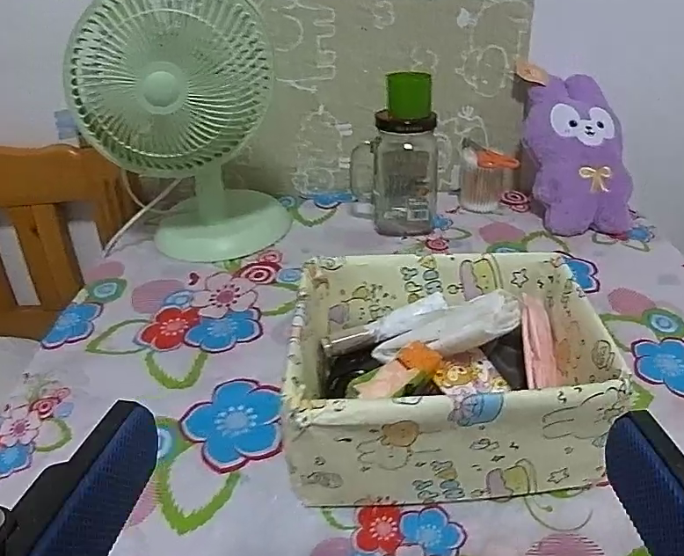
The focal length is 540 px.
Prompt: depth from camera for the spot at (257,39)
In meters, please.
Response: Its depth is about 0.476 m.

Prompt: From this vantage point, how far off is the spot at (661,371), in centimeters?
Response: Maybe 40.9 cm.

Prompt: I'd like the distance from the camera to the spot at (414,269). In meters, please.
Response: I'd say 0.401 m.

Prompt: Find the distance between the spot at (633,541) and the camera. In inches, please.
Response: Roughly 11.0 in from the viewpoint.

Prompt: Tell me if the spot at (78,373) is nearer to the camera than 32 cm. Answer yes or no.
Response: No

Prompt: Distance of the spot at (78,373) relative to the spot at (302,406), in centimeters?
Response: They're about 28.0 cm apart.

